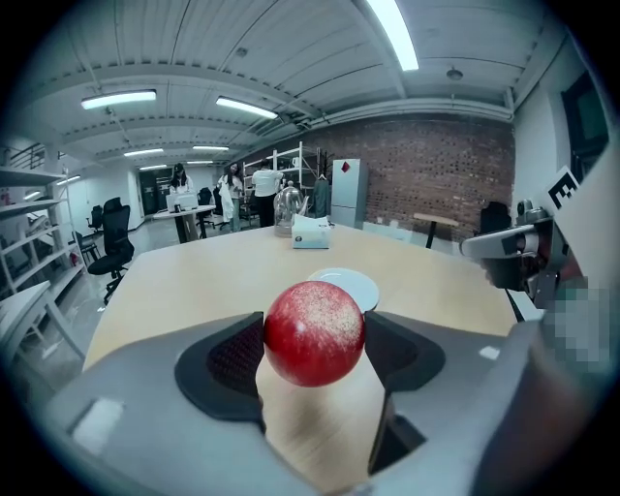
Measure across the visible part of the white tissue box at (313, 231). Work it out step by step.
True span ~ 13.0 cm
Edge pixels: (292, 231), (330, 231)
Span in the image = 330 - 292 = 38 px
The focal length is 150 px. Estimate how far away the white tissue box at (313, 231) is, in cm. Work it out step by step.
Distance from the camera = focal length * true span / span in the image = 150 * 13.0 / 38 = 51.3 cm
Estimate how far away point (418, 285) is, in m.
0.307
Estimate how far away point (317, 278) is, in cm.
32.6
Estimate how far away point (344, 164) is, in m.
2.322
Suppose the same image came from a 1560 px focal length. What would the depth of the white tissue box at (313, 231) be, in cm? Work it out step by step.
Distance from the camera = focal length * true span / span in the image = 1560 * 13.0 / 38 = 533.7 cm
